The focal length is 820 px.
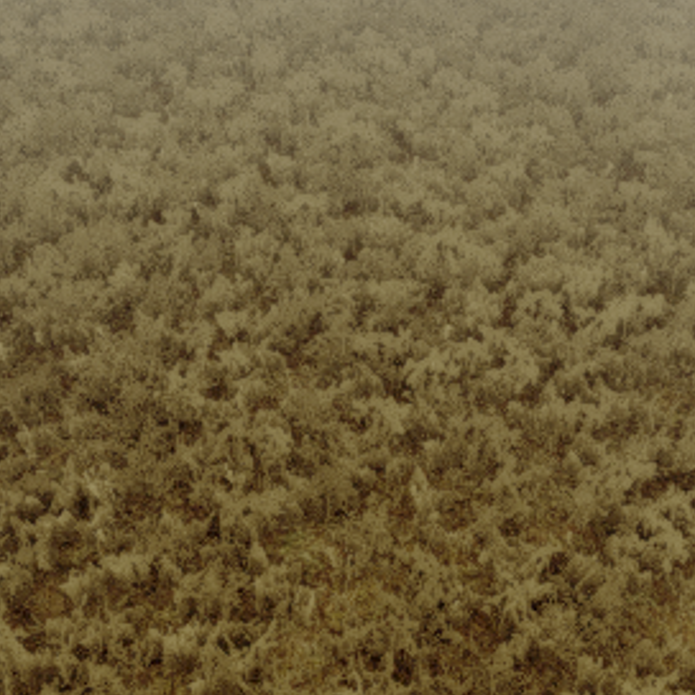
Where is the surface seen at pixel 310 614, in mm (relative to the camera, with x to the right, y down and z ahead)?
(-279, 2032, 6742)

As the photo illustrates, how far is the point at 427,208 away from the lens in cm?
992

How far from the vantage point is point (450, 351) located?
28.1 feet

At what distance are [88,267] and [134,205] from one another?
49.8 inches

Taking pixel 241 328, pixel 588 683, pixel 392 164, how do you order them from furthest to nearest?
pixel 392 164 > pixel 241 328 > pixel 588 683

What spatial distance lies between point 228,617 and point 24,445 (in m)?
2.66

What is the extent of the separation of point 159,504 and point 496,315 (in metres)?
3.92

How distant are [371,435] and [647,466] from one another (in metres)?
2.46

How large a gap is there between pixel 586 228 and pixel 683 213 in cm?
125

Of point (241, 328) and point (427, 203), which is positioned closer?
point (241, 328)

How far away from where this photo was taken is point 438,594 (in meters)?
6.29

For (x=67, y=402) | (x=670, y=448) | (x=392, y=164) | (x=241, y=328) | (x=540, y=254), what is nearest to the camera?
(x=670, y=448)

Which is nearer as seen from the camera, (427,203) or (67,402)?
(67,402)

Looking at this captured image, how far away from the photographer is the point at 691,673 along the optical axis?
20.7 ft

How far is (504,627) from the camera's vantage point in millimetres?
6560

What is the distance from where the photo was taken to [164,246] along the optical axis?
9.63 meters

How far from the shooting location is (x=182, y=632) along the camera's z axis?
637 cm

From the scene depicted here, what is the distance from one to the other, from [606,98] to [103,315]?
872cm

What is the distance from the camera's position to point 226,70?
12.7 m

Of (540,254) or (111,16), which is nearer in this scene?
(540,254)

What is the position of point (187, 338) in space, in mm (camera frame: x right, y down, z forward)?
(-1655, -139, 8633)

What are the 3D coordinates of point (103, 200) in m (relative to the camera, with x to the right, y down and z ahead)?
(-3.03, -1.87, 10.12)

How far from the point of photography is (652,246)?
9.31 metres
